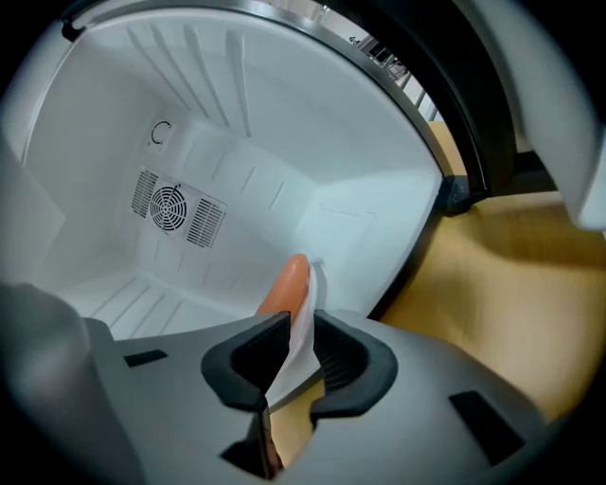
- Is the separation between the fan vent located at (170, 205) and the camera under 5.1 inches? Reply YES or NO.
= NO
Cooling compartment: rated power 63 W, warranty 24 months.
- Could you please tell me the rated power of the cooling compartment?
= 63 W
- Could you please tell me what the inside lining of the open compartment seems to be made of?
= It seems to be made of moulded plastic.
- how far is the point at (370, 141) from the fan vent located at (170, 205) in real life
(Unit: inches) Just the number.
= 12.2
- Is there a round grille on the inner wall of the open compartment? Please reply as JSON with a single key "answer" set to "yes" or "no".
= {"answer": "yes"}
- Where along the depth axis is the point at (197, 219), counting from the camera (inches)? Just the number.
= 9.0
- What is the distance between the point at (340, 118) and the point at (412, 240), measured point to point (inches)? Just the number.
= 4.1
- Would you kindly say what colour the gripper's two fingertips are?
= The gripper's fingertips are black.
